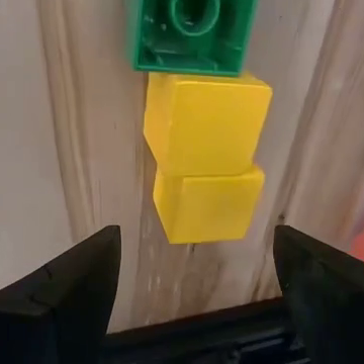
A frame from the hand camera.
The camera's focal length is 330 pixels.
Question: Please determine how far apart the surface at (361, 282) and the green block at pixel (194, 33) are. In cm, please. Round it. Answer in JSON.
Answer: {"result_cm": 7}

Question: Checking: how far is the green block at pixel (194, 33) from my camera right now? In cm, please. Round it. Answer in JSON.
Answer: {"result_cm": 9}

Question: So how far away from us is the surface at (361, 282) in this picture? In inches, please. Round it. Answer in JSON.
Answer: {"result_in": 3}

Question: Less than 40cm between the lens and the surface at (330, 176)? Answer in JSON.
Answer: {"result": true}

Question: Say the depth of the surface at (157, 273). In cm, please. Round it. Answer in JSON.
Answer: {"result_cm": 18}

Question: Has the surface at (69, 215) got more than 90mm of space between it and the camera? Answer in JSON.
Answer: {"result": true}

